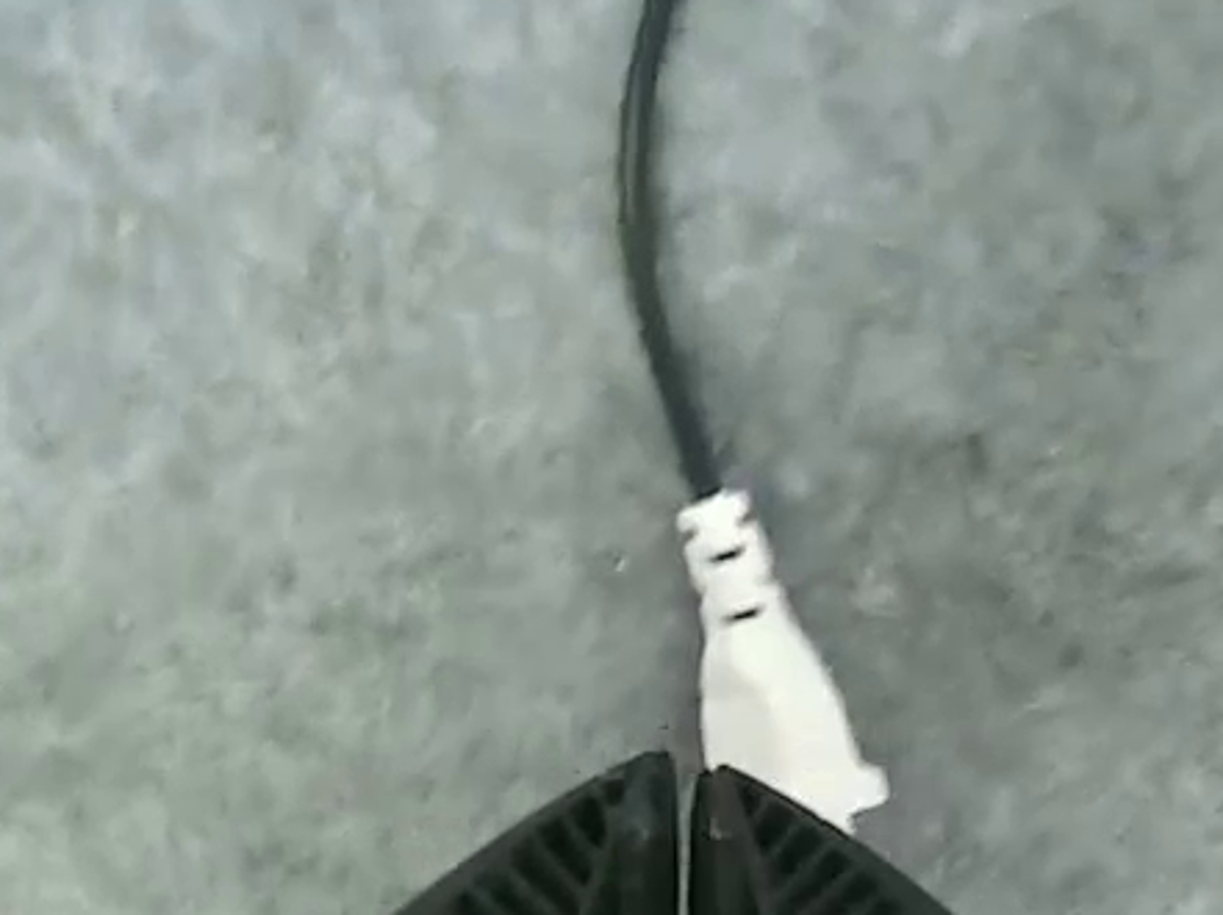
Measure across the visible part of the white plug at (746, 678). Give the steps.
Physical span ≈ 1.5 cm
Endpoints: (703, 700), (813, 646)
Apparent span = √((813 - 703)² + (700 - 646)²) = 123 px
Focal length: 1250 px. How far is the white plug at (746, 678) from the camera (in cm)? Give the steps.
Depth = focal length · physical span / apparent span = 1250 · 1.5 / 123 = 15.2 cm
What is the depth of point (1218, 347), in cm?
16.6
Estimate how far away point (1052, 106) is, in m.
0.158
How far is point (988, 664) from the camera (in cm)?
16.2
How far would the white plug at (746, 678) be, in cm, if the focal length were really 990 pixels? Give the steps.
Depth = focal length · physical span / apparent span = 990 · 1.5 / 123 = 12.1 cm
